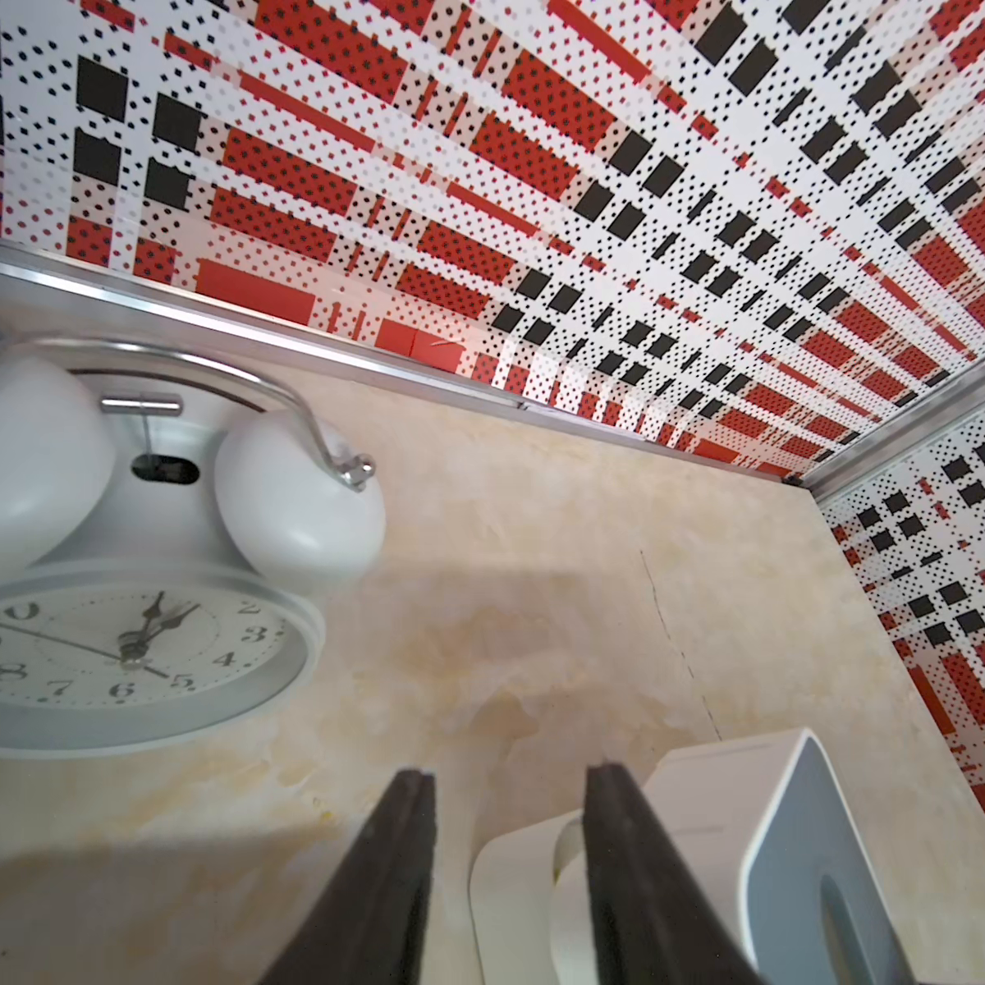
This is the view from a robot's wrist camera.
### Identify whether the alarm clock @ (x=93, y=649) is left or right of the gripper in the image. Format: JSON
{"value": "left"}

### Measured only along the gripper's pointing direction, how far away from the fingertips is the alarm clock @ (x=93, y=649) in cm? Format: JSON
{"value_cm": 5.0}

